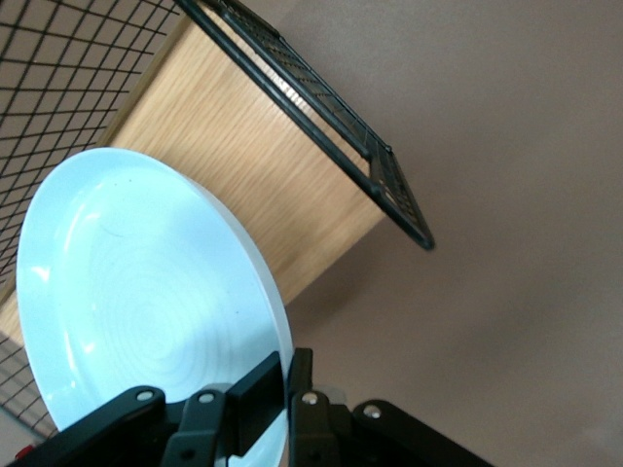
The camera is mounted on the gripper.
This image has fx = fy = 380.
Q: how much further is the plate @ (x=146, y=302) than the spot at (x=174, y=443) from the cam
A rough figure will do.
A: 0.12 metres
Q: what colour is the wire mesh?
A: black
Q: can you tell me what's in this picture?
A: a black gripper is at the edge of a shiny pale blue plate, with a wooden board and black wire mesh behind it and a plain greyish-brown surface around.
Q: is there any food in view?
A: no, there isn't any food in view.
